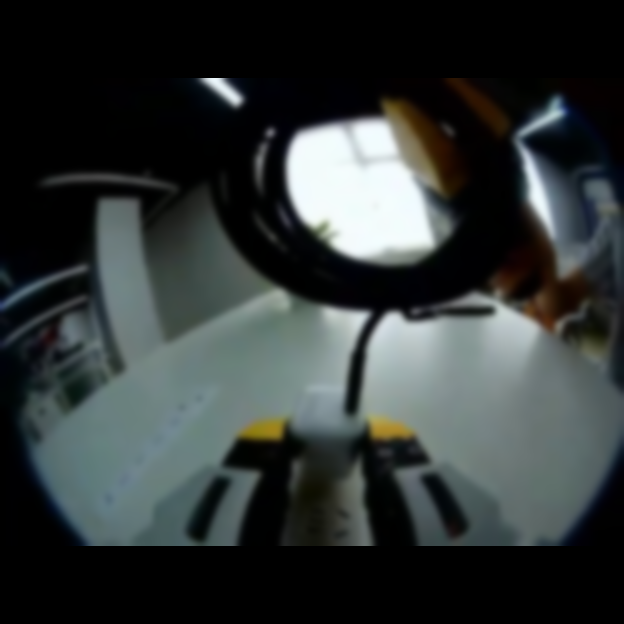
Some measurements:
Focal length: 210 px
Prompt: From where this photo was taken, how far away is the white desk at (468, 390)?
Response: 17.2 centimeters

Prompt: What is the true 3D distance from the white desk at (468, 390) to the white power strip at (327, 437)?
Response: 17.9 centimeters

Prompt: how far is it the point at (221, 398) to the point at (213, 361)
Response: 19.0 centimeters

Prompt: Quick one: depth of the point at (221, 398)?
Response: 26.9 centimeters

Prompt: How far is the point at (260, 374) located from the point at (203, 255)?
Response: 263.1 centimeters

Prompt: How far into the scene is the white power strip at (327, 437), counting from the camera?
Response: 8.5 centimeters

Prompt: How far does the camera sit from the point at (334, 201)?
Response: 195.0 centimeters

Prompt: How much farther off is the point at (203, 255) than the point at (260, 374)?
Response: 196.2 centimeters

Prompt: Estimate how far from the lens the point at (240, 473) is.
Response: 5.5 centimeters

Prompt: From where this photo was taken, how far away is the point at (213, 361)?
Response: 42.7 centimeters

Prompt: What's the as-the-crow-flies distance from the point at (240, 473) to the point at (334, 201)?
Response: 235.5 centimeters

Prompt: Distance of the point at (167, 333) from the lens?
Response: 252.9 centimeters

